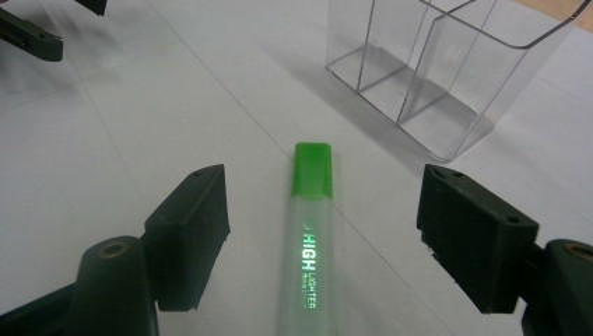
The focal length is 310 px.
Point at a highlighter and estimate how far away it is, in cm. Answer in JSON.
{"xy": [308, 231], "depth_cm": 16.0}
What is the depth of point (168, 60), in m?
0.266
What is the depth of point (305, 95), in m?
0.237
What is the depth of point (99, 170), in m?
0.202
